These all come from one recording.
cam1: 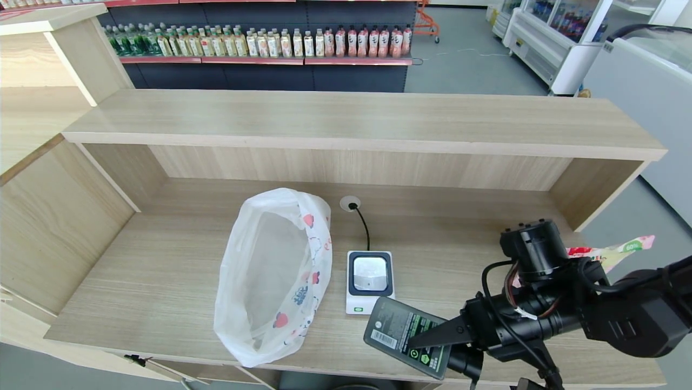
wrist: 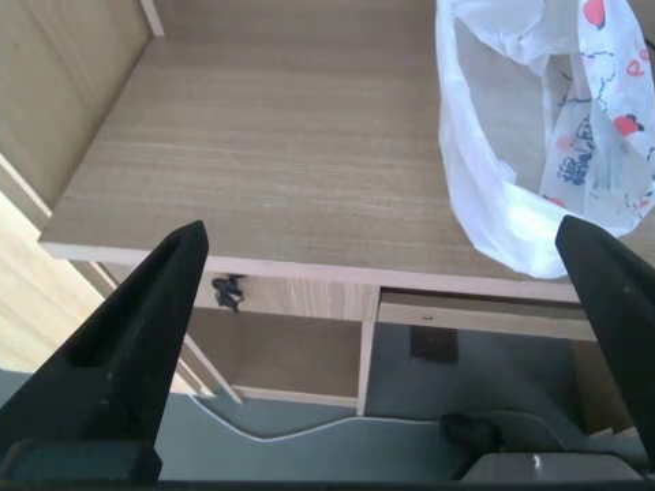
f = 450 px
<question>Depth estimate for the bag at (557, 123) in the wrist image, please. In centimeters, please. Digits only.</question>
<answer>48.8</answer>
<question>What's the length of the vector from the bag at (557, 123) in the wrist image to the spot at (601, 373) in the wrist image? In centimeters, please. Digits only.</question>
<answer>69.9</answer>
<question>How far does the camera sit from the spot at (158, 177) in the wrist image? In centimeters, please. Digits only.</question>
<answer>46.5</answer>
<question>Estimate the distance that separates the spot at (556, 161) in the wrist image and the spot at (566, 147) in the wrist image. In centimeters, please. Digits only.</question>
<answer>2.4</answer>
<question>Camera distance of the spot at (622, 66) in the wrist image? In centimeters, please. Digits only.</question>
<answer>44.0</answer>
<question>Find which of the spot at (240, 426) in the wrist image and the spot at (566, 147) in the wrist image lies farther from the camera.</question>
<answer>spot at (240, 426) in the wrist image</answer>
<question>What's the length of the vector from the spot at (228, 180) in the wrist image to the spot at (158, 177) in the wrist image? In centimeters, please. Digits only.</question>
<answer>7.1</answer>
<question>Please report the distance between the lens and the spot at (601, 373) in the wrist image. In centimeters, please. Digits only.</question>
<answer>94.9</answer>
